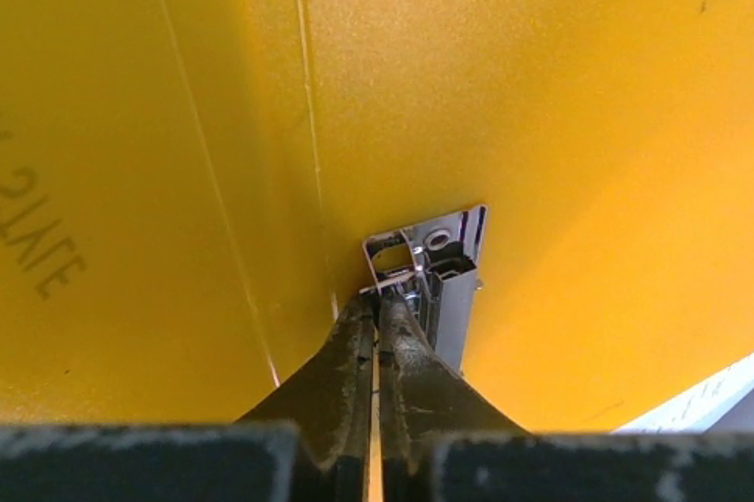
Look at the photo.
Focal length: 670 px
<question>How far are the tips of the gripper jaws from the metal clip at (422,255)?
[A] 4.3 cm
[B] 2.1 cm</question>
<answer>B</answer>
